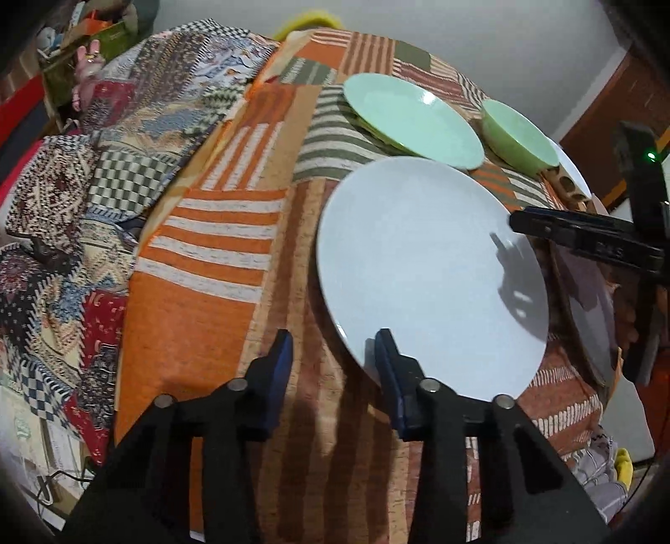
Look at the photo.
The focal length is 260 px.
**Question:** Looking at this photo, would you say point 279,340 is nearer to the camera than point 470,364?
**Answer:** Yes

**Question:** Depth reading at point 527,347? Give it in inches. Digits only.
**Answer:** 5.6

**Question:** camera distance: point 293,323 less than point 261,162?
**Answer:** Yes

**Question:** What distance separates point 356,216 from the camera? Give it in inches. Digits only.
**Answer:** 6.2

